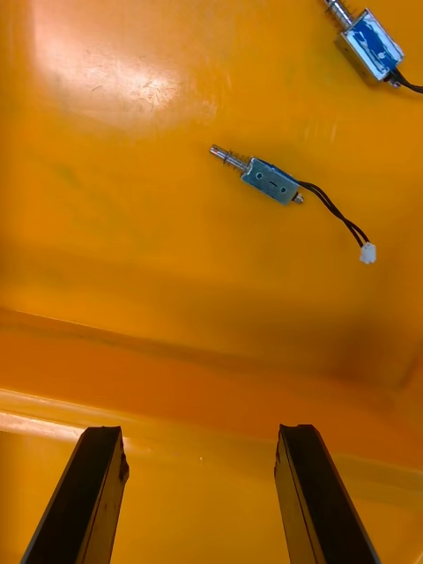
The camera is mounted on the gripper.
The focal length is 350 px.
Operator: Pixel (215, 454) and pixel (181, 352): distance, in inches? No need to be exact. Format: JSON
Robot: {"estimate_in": 3}
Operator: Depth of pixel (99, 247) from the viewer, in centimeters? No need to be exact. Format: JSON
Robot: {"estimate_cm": 22}
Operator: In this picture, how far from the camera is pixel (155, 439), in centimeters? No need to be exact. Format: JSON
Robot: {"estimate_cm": 19}
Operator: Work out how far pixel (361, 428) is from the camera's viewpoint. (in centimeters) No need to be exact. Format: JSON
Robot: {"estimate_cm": 21}
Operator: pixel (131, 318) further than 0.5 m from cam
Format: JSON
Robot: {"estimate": false}
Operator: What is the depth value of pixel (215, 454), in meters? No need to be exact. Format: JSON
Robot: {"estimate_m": 0.19}
